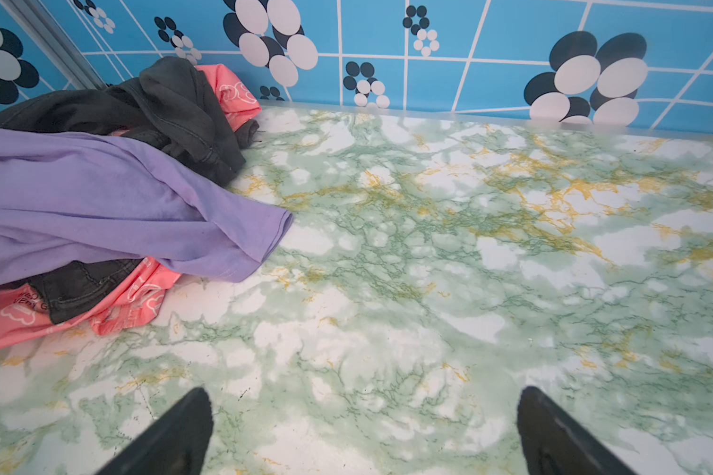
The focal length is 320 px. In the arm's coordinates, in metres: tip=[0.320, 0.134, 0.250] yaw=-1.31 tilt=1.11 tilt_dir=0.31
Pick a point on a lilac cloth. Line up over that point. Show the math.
Lilac cloth: at (21, 202)
Going straight down, the gripper lands at: (381, 449)
Offset right in the picture: about -0.344 m
Offset up in the picture: about 0.189 m
Picture right, in the arm's axes = (cos(yaw), sin(yaw)) = (cos(-1.31), sin(-1.31)) = (0.258, -0.966)
Picture up, in the arm's axes = (-sin(yaw), cos(yaw)) = (0.966, 0.258)
Move = offset right * picture right + offset up * picture up = -0.344 * (0.258, -0.966) + 0.189 * (0.966, 0.258) = (0.094, 0.381) m
Target = tip + move = (0.320, 0.134) + (0.094, 0.381) = (0.414, 0.515) m
Distance to move = sqrt(0.094^2 + 0.381^2) = 0.392 m
Lined up already (within 0.02 m)? 0.392 >= 0.02, so no
